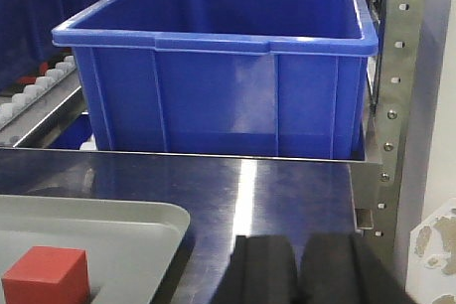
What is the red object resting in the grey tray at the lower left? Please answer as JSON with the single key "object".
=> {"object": "block"}
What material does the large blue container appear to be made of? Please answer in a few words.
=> Translucent plastic
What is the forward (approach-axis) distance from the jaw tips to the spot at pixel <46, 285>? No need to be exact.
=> The approach-axis offset between the TCP and the spot at pixel <46, 285> is 0.14 meters.
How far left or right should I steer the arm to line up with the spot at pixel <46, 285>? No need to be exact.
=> For the fingers to line up with the spot at pixel <46, 285>, the hand should shift 0.15 meters to the left.
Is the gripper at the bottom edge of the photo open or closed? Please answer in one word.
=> Closed
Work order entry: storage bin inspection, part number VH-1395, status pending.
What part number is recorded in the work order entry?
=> The part number recorded in the work order entry is VH-1395.
